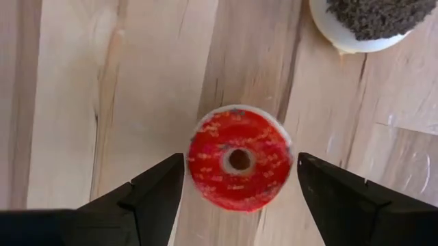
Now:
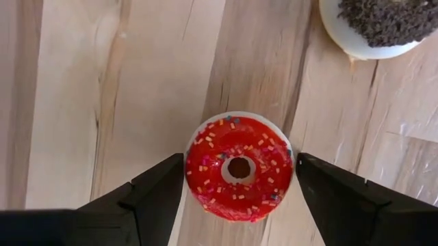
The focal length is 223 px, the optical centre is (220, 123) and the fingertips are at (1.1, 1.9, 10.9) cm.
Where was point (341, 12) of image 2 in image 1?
[329, 7]
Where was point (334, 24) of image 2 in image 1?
[323, 19]
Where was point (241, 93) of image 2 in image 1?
[236, 88]
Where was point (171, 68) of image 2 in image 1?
[167, 65]
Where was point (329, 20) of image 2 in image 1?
[318, 14]
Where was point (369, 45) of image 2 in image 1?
[357, 39]
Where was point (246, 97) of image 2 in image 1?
[240, 91]
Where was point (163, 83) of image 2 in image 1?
[160, 79]
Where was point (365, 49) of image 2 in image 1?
[353, 43]
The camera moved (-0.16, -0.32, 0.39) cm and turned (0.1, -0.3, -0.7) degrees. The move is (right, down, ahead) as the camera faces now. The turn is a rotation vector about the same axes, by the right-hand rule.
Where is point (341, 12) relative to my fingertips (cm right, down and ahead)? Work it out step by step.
Same point in image 1: (329, 7)
Lens distortion: small
With the camera's turn undone = (329, 7) rotated by (-0.1, 0.3, 0.7) degrees = (332, 9)
Parallax in x = 332 - 341 = -9 px, too small to triangulate
Estimated depth ~ 9.0 cm
Right of the camera = (x - centre x) * depth / focal length = (341 - 220) * 9.0 / 223 = 4.9 cm
Down from the camera = (y - centre y) * depth / focal length = (12 - 123) * 9.0 / 223 = -4.5 cm
From the fingertips = (right, down, depth) - fingertips = (4.9, -4.5, 9.0) - (1.1, 1.9, 10.9) = (3.8, -6.4, -1.9) cm
Between the fingers? no
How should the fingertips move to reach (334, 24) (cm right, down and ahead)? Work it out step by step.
Same point in image 1: (323, 19)
Lens distortion: small
With the camera's turn undone = (323, 19) rotated by (-0.1, 0.3, 0.7) degrees = (326, 20)
Parallax in x = 326 - 334 = -8 px, too small to triangulate
Estimated depth ~ 9.3 cm
Right of the camera = (x - centre x) * depth / focal length = (334 - 220) * 9.3 / 223 = 4.8 cm
Down from the camera = (y - centre y) * depth / focal length = (24 - 123) * 9.3 / 223 = -4.1 cm
From the fingertips = (right, down, depth) - fingertips = (4.8, -4.1, 9.3) - (1.1, 1.9, 10.9) = (3.7, -6.0, -1.6) cm
Between the fingers? no
